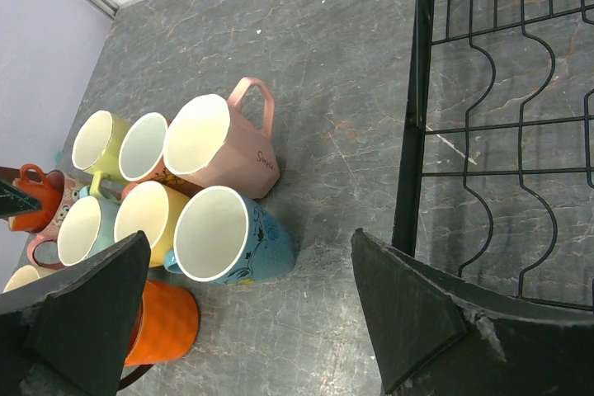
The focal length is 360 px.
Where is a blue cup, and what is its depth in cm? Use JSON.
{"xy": [248, 242], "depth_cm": 27.3}
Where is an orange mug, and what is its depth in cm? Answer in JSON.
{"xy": [163, 336], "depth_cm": 35.7}
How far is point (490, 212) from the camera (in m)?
0.261
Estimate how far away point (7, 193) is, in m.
0.394
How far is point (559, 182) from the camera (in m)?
0.256
